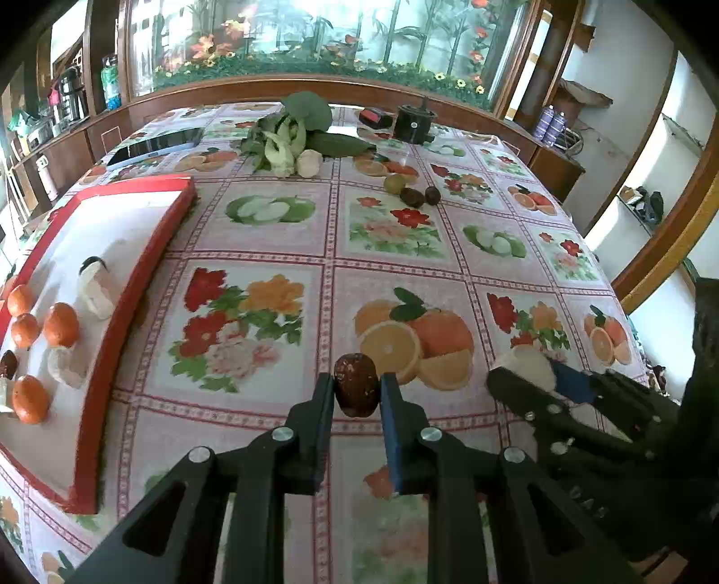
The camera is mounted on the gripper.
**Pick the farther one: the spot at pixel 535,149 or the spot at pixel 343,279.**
spot at pixel 535,149

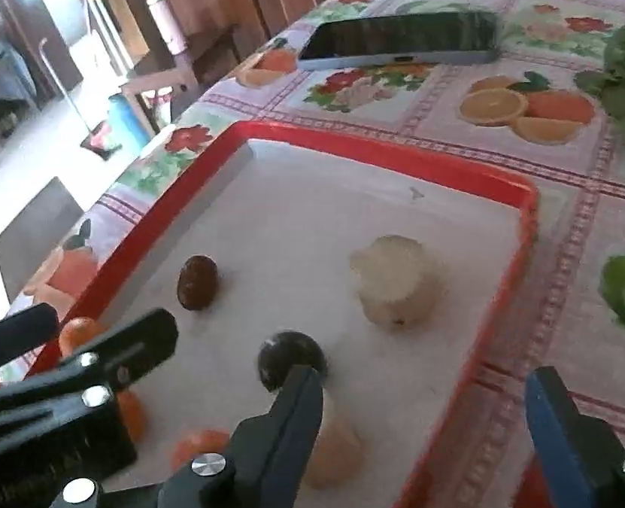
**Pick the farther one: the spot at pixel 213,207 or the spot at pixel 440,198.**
spot at pixel 213,207

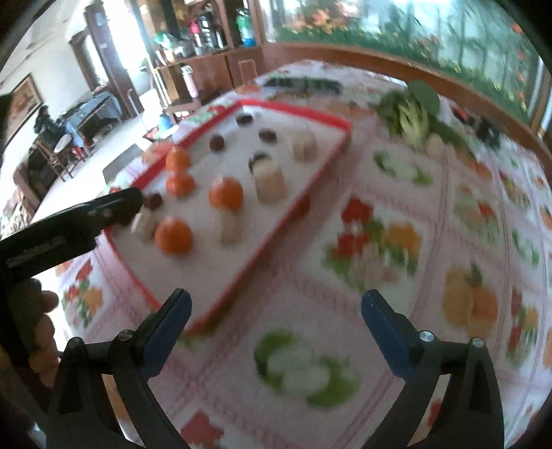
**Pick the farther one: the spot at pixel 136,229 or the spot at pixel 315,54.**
spot at pixel 315,54

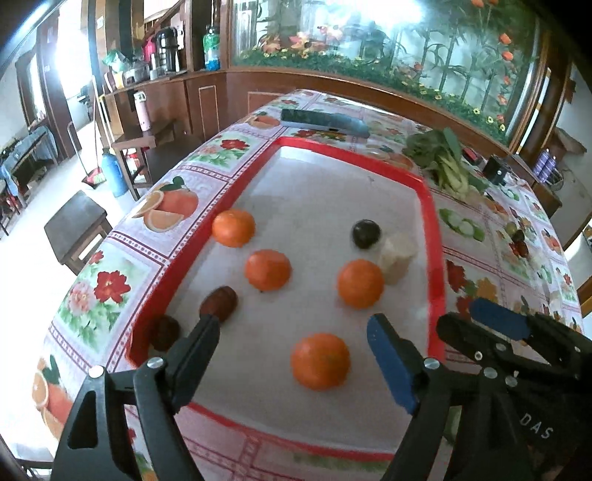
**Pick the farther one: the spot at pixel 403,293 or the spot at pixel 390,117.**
spot at pixel 390,117

